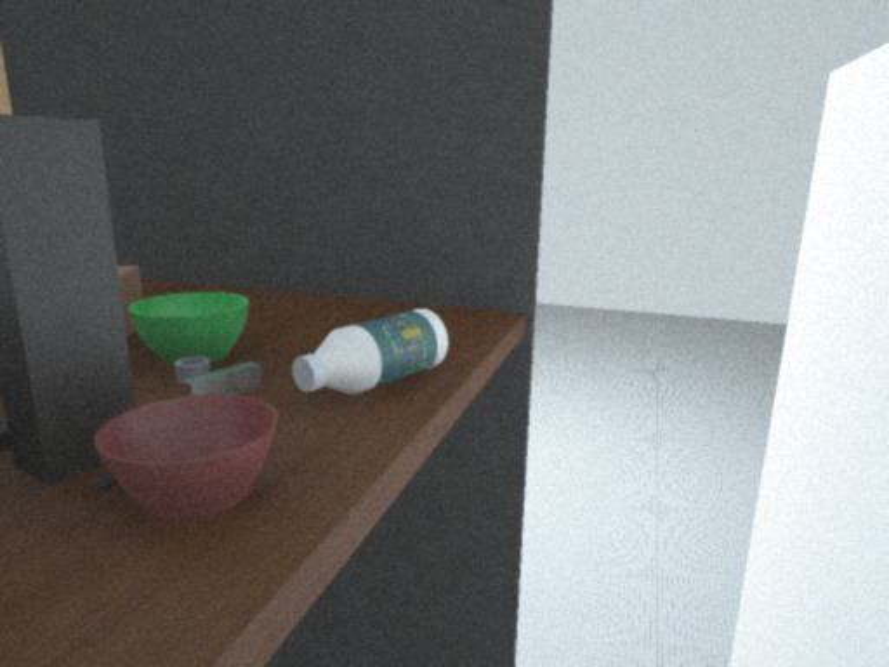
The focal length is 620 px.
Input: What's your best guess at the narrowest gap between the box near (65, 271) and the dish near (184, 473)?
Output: About 3.2 cm.
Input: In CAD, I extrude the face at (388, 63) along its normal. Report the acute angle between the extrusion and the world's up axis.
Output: About 90 degrees.
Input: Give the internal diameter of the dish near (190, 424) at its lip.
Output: About 10.0 cm.
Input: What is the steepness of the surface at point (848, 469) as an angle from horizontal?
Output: About 90 degrees.
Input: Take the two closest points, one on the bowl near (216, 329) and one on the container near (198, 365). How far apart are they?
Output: About 1.4 cm.
